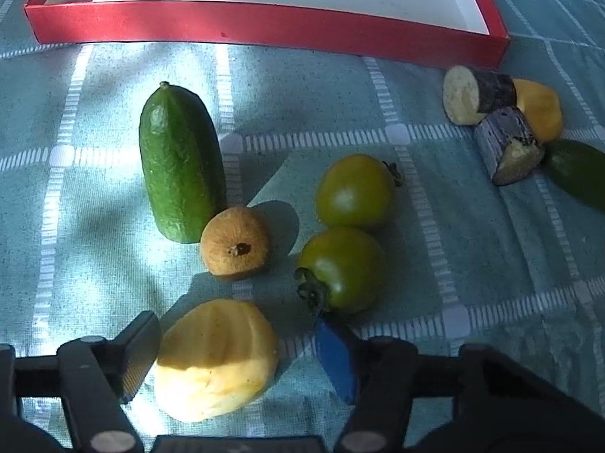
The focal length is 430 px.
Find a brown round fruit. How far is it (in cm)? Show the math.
Position in the image: (236, 242)
Edge pixels: (200, 253), (269, 231)
Span in the image = √((269 - 200)² + (253 - 231)²) = 72 px
Physical span ≈ 2.9 cm
Depth = focal length × physical span / span in the image = 430 × 2.9 / 72 = 17.3 cm
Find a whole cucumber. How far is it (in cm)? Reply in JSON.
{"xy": [181, 167], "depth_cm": 15.5}
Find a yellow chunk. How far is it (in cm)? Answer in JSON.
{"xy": [540, 110], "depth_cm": 20.2}
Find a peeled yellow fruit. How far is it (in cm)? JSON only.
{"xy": [216, 363], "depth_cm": 13.3}
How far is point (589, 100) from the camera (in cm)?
24.0
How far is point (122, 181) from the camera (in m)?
0.207
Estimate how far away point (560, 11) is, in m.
0.303
